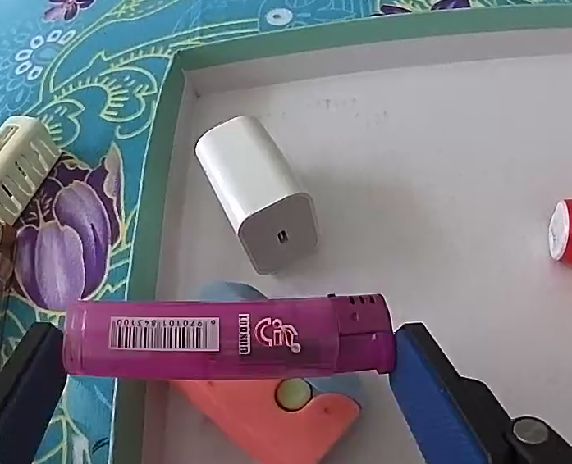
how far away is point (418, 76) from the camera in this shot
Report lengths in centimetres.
22.9
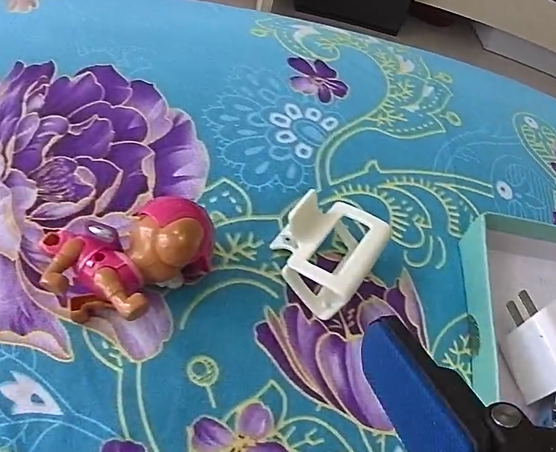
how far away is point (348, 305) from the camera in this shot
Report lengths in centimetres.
23.2
